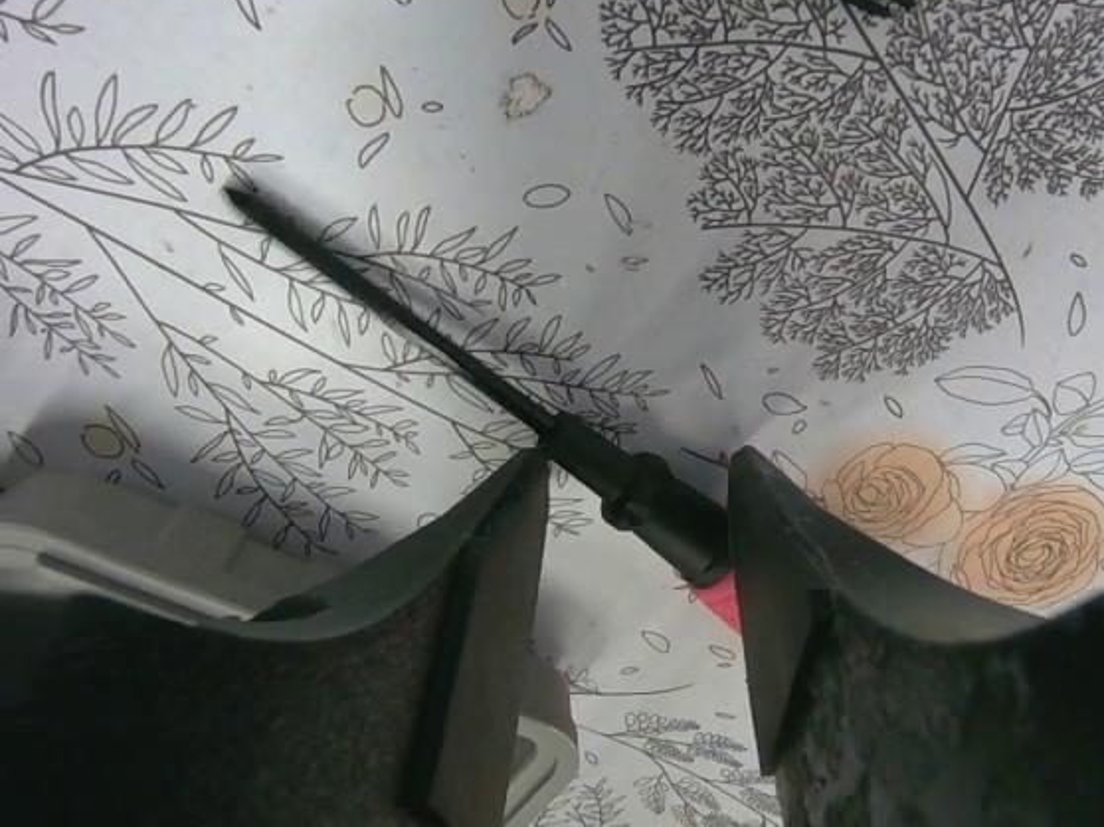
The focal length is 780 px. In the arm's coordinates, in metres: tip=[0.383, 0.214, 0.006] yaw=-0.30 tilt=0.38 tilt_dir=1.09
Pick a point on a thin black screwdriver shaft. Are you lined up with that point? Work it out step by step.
Thin black screwdriver shaft: at (248, 202)
Spot straight below the gripper: (636, 457)
Gap right in the picture ≈ -0.061 m
Gap up in the picture ≈ 0.051 m
Picture right, in the arm's axes = (cos(yaw), sin(yaw)) = (cos(-0.30), sin(-0.30)) = (0.955, -0.296)
Picture up, in the arm's axes = (-sin(yaw), cos(yaw)) = (0.296, 0.955)
Move = gap right * picture right + gap up * picture up = -0.061 * (0.955, -0.296) + 0.051 * (0.296, 0.955) = (-0.043, 0.067) m
New position = tip + move = (0.383, 0.214) + (-0.043, 0.067) = (0.340, 0.281) m
Length of the move = sqrt((-0.043)^2 + 0.067^2) = 0.080 m
Lined up (within 0.02 m)? 0.080 >= 0.02, so no
